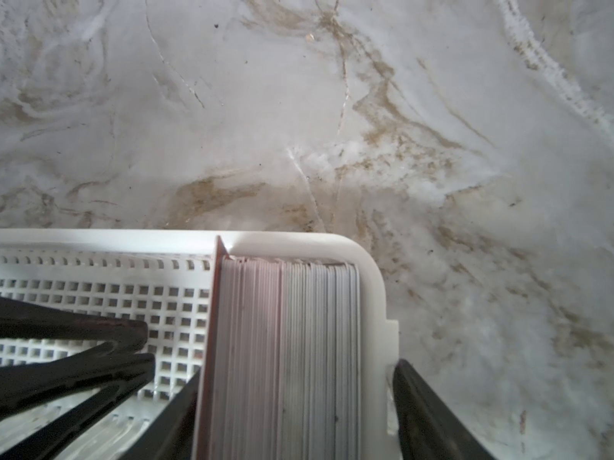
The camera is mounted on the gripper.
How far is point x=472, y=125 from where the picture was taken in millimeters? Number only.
134
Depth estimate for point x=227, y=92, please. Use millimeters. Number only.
160
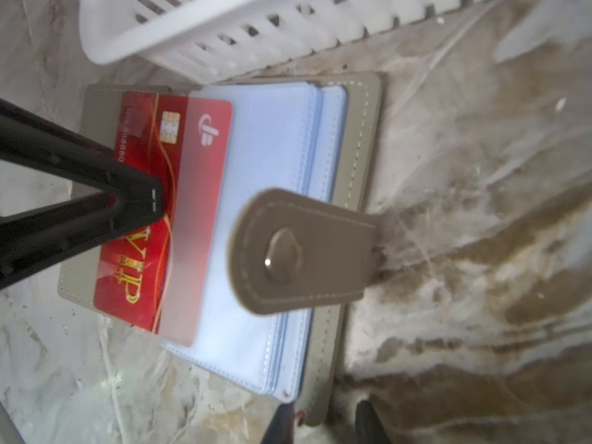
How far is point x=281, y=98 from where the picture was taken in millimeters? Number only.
109
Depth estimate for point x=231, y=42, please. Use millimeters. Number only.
111
